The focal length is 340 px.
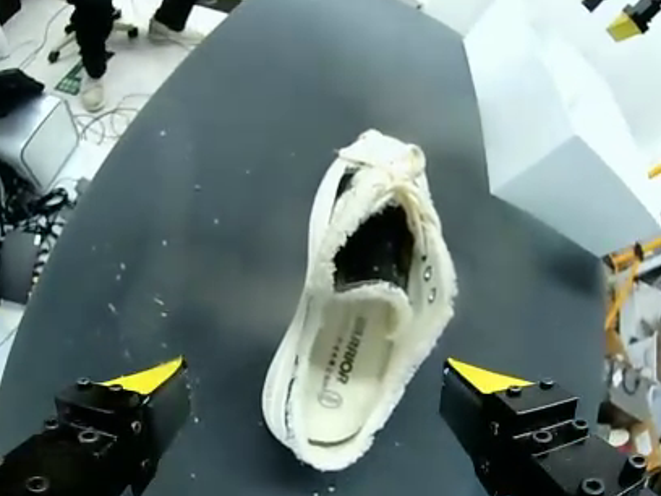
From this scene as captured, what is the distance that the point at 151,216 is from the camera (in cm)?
23.8

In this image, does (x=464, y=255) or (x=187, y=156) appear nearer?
(x=187, y=156)

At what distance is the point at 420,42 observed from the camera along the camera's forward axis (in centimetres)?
46.5

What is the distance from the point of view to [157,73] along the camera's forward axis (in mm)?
1090

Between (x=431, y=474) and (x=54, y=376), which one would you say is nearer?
(x=54, y=376)

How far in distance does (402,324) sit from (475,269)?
170mm

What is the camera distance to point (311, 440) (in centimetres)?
20.2

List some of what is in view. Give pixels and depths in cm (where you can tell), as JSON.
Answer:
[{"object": "shoebox", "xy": [561, 172], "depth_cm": 31.8}, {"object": "shoe", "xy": [366, 302]}]

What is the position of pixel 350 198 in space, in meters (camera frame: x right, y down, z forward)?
(0.012, -0.029, 0.203)

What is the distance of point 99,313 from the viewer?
0.658 feet

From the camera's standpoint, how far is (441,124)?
398 mm

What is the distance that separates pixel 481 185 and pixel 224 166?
29.6cm

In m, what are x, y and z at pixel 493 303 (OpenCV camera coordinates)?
(0.172, 0.059, 0.331)

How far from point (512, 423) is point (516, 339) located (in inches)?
12.40

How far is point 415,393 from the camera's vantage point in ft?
0.873

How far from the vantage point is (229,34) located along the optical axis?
33.3 cm

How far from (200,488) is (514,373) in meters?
0.316

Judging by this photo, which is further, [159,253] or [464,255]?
[464,255]
